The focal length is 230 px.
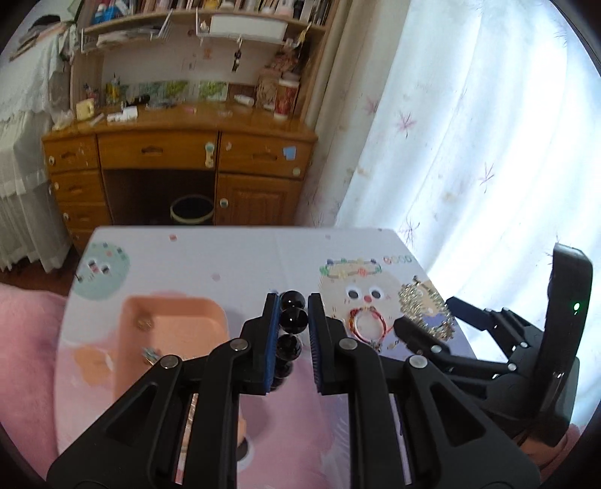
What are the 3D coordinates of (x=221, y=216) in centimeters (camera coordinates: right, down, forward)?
(-30.2, -7.9, 92.1)

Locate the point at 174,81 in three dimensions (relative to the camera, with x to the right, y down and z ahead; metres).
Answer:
(-0.646, -0.830, 0.907)

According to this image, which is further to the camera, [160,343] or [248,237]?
[248,237]

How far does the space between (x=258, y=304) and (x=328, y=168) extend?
0.557 meters

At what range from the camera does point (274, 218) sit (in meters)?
0.988

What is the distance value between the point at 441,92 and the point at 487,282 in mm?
403

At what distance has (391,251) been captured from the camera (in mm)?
479

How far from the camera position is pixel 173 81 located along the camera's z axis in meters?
0.910

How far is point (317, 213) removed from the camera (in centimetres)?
82.6

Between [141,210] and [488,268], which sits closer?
[488,268]

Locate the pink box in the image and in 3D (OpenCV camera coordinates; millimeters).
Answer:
(180, 331), at (-143, 120, 247)

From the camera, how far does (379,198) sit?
56.9cm

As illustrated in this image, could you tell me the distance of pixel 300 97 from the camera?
0.993 meters

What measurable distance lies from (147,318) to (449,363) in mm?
319

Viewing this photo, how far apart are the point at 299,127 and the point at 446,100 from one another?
0.599m

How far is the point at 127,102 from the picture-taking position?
72.4 centimetres

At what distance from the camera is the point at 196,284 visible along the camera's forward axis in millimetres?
309

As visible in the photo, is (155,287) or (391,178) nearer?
(155,287)
